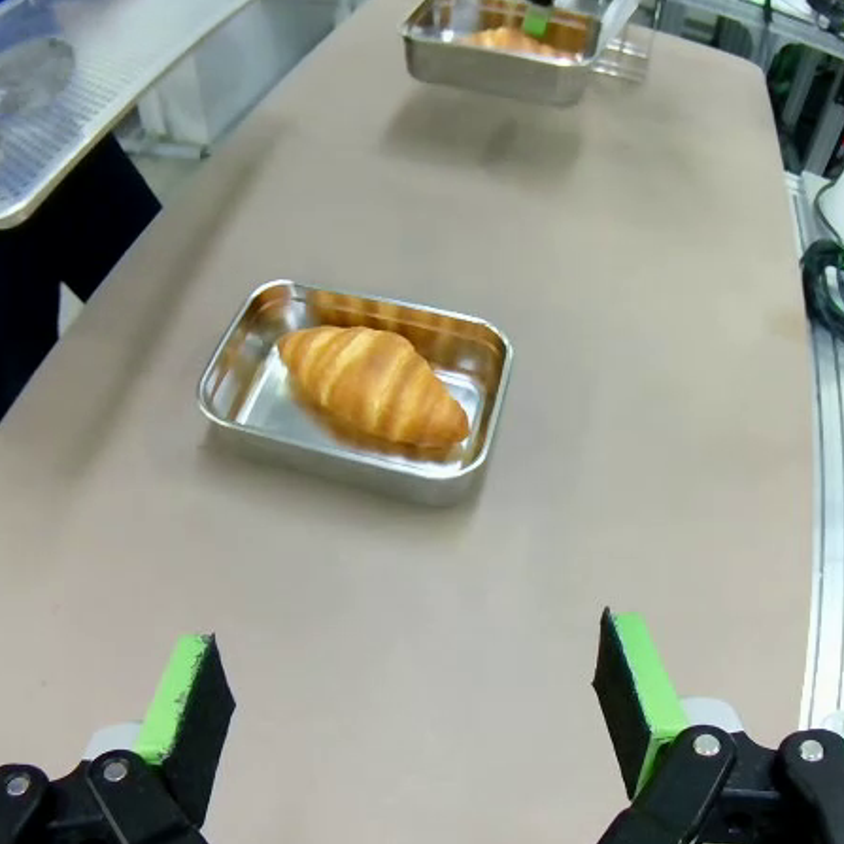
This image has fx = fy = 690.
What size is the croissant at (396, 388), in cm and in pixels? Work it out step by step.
Physical size ≈ 13.6 cm
Opposite edges: (278, 349), (462, 410)
Apparent size = √((462 - 278)² + (410 - 349)²) = 194 px
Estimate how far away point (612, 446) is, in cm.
46.5
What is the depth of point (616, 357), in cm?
50.9
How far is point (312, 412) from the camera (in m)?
0.47
